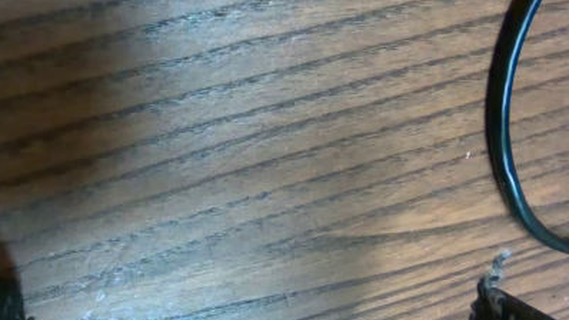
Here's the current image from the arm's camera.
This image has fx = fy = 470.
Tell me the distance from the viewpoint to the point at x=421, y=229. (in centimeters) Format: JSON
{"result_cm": 13.4}
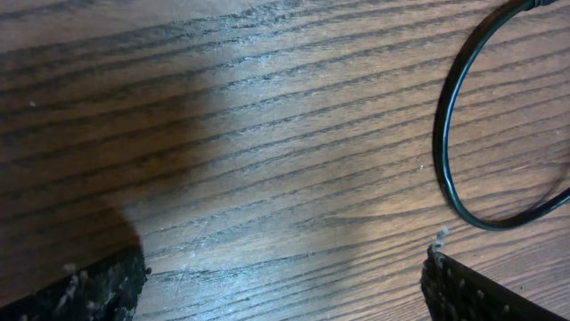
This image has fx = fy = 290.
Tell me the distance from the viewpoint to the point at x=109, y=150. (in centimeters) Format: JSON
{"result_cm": 8.7}
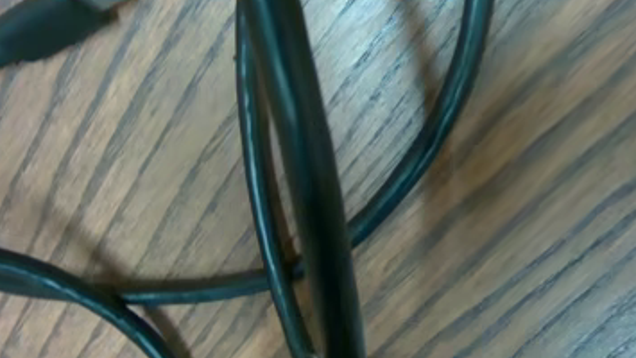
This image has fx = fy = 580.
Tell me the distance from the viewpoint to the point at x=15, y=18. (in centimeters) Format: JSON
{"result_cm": 12.7}
